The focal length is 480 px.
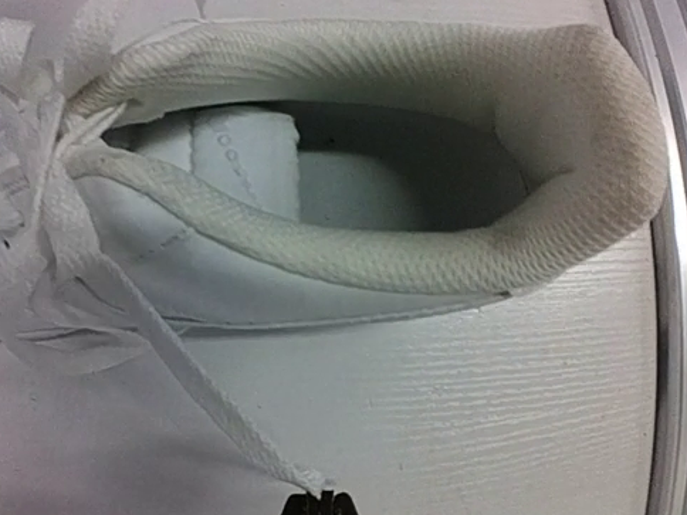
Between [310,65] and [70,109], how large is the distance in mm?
54

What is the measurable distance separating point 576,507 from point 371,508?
0.10 meters

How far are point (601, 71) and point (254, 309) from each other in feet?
0.27

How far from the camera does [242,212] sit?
0.08 meters

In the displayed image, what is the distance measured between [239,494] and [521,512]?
0.12 meters

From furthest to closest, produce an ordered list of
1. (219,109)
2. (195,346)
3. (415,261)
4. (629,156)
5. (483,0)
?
(483,0) > (195,346) > (219,109) > (415,261) > (629,156)

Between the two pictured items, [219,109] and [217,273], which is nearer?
[217,273]

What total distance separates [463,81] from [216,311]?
0.08 m

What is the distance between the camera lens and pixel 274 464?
0.18m

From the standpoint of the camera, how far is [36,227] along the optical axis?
0.252 ft

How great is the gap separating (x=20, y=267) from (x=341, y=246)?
0.213 ft

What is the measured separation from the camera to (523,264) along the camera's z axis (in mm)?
92

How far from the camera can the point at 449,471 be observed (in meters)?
0.18

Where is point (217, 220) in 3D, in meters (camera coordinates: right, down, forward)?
(-0.021, -0.006, 0.079)

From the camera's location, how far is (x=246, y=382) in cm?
18.1

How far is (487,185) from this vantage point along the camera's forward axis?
0.19m

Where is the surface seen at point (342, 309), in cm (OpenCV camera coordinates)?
(0.0, 1.1, 10.1)

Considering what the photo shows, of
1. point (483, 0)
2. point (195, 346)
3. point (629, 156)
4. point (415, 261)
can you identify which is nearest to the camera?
point (629, 156)

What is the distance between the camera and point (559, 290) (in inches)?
7.53

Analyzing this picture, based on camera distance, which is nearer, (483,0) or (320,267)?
(320,267)

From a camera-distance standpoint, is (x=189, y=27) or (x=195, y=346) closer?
(x=189, y=27)

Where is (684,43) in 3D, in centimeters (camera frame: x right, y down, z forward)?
(18.2, -11.3, 19.6)

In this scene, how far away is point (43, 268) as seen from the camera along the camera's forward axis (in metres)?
0.08
